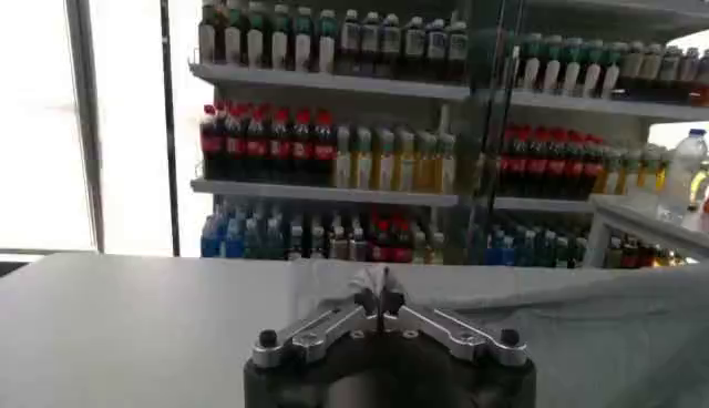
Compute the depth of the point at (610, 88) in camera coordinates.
approximately 126.6 cm

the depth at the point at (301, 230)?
approximately 128.0 cm

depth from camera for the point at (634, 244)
approximately 139.5 cm

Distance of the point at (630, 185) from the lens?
approximately 133.4 cm

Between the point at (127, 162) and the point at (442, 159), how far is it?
approximately 148.1 cm

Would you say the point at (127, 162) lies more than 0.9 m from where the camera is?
yes

